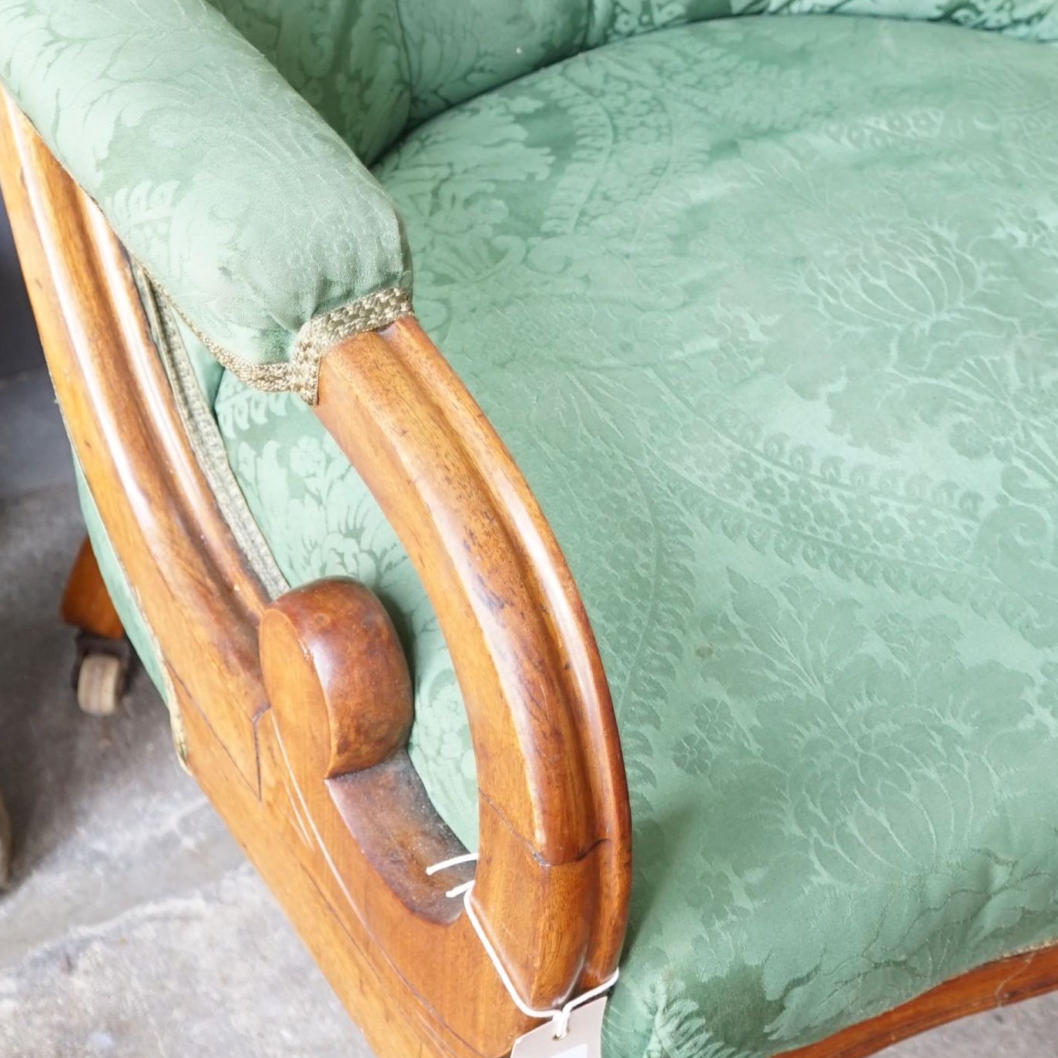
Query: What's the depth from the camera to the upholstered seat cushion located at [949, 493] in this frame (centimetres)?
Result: Somewhere near 134.5 cm.
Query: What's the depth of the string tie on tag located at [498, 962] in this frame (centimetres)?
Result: Somewhere near 119.9 cm.
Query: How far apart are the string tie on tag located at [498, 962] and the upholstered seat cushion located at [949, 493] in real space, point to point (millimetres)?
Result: Looks like 254 mm.
